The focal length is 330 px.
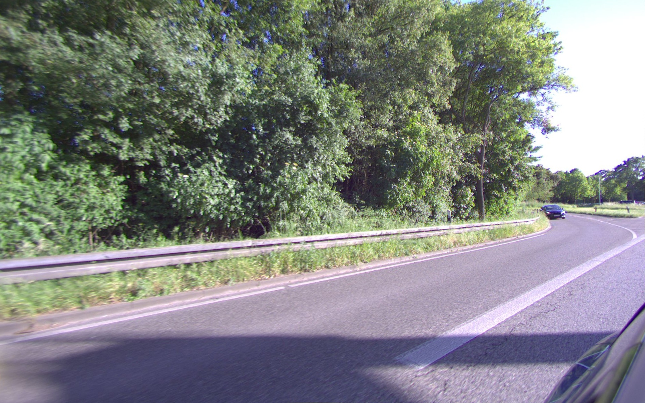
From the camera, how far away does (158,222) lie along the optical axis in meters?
8.79

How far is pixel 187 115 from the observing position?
8028 millimetres

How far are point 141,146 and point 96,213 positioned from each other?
69.3 inches

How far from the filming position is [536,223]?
19120 millimetres

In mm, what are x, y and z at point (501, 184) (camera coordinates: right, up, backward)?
(12513, 889, -22829)

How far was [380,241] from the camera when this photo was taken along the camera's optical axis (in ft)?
28.5

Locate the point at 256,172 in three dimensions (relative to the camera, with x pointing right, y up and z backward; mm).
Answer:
(-1944, 765, -10512)

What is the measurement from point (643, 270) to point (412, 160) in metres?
7.44

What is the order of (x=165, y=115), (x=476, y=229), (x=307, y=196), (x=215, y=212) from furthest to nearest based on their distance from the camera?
(x=476, y=229) → (x=307, y=196) → (x=215, y=212) → (x=165, y=115)

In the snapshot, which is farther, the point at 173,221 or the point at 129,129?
the point at 173,221

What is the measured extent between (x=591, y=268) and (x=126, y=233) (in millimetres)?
10838

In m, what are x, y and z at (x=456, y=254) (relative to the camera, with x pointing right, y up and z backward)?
(4.01, -1.58, -9.71)

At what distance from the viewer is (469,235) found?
38.3ft

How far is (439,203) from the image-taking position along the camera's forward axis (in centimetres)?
1632

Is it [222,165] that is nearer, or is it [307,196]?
[222,165]

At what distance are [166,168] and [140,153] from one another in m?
0.69

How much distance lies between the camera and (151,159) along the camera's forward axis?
8714 millimetres

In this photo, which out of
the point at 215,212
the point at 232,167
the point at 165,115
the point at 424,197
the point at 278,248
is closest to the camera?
the point at 278,248

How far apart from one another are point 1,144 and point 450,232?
11696 mm

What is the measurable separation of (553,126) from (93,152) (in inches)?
1017

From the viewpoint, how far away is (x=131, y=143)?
8.16 meters

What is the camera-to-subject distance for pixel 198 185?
8378 millimetres

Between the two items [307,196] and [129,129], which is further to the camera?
[307,196]
